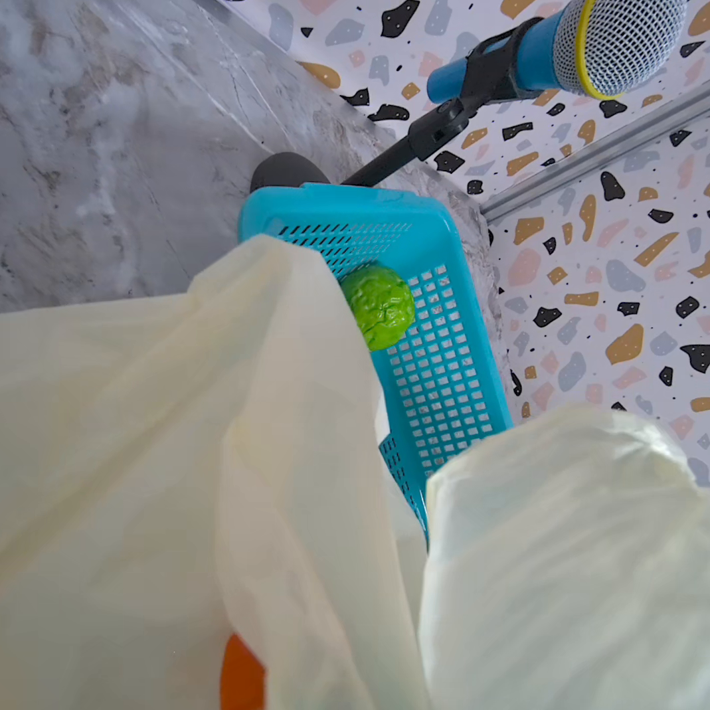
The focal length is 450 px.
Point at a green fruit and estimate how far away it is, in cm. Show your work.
Location: (377, 292)
Endpoints: (366, 266), (398, 340)
Size in the image = √((398 − 366)² + (340 − 266)²) = 81 px
Real size ≈ 6.8 cm
Depth = focal length × real size ÷ size in the image = 450 × 6.8 ÷ 81 = 37.8 cm
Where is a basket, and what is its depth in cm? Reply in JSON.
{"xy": [439, 389], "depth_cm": 44.4}
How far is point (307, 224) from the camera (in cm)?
27.8
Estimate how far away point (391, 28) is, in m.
0.46
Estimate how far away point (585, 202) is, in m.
0.72
